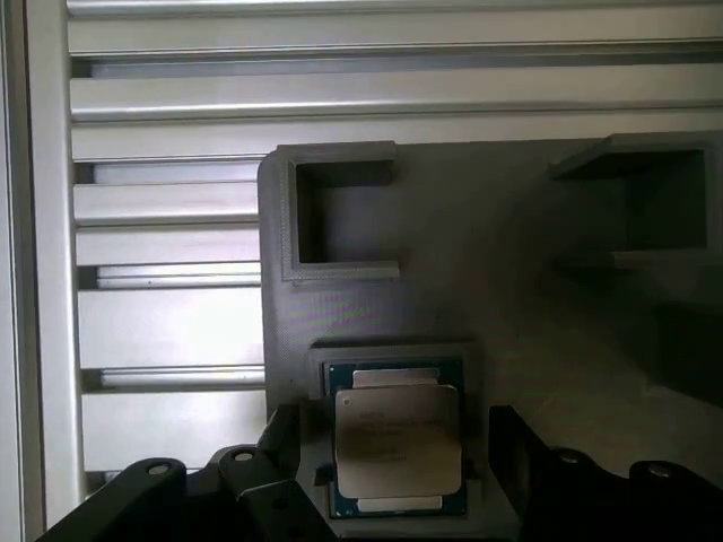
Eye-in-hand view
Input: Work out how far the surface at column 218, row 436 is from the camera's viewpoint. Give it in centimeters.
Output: 16.8 centimeters
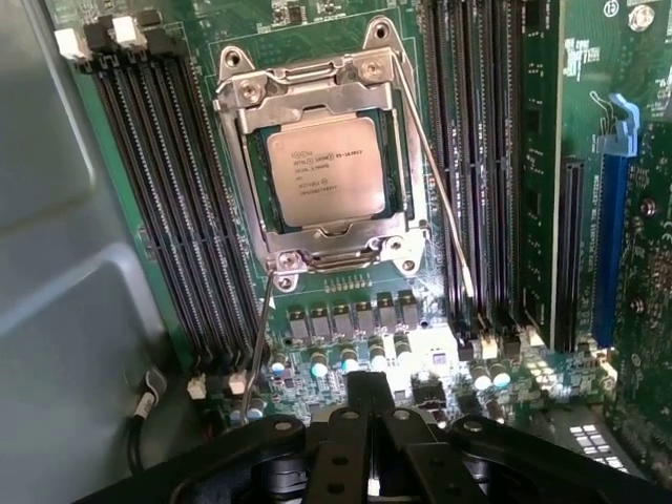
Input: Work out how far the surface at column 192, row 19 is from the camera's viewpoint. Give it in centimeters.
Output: 15.0 centimeters
